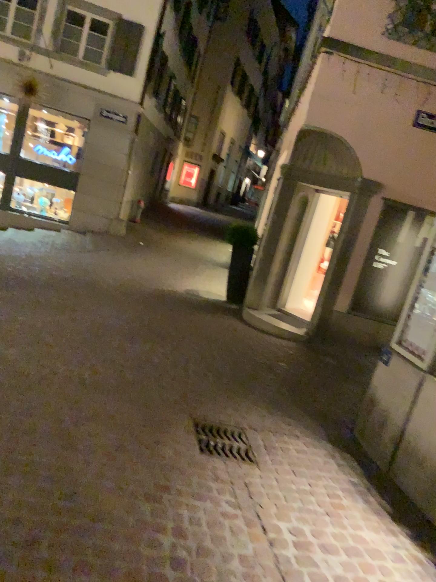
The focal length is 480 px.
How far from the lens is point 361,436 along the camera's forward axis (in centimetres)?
371

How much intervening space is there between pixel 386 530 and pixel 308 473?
1.90 feet

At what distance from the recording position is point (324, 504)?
2697mm

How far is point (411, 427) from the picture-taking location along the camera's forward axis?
3193 mm

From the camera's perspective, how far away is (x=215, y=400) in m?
3.90

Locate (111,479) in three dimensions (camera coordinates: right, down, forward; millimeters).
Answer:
(-519, 953, 2365)

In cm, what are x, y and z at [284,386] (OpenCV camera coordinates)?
(63, 96, 455)

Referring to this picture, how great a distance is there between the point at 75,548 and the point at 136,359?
2.53 metres

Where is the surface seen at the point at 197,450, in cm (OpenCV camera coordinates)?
(-12, 101, 296)

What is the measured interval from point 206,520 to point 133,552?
454 mm

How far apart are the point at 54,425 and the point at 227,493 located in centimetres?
105

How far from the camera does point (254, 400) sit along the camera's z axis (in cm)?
409

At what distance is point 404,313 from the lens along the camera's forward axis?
143 inches

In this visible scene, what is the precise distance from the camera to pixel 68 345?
4254 millimetres

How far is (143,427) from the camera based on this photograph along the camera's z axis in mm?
3057

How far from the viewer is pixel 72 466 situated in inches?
94.3
